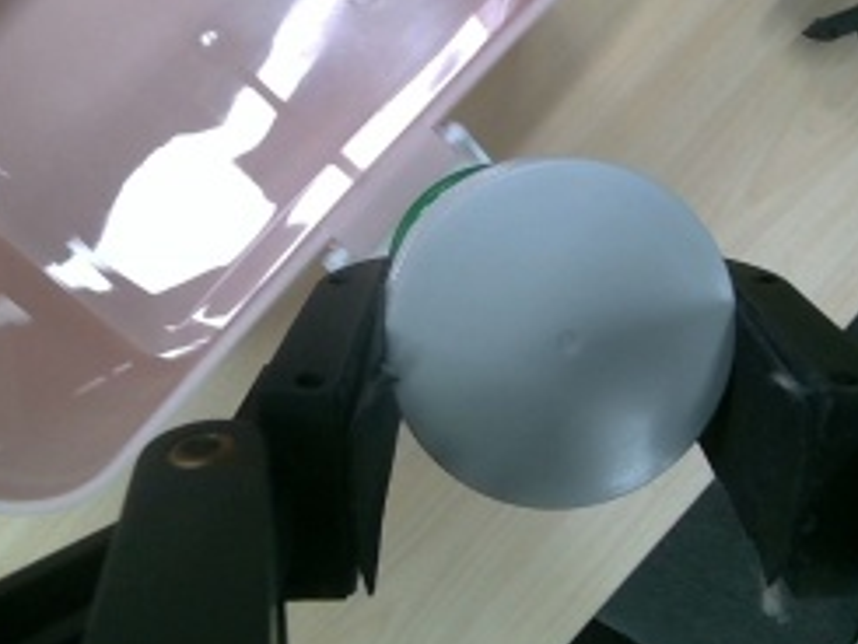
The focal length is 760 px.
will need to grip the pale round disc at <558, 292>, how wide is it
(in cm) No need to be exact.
The width of the pale round disc at <558, 292> is 4 cm.
